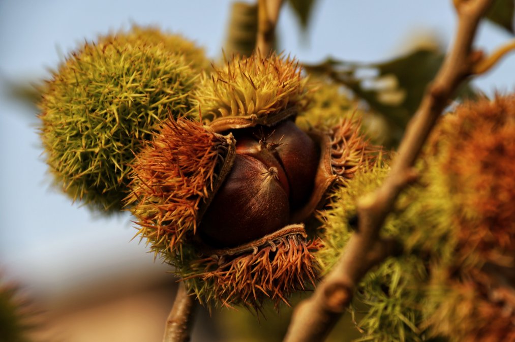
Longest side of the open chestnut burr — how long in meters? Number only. 0.073
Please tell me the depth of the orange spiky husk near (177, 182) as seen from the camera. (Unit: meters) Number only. 0.213
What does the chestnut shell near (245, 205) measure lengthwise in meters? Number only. 0.028
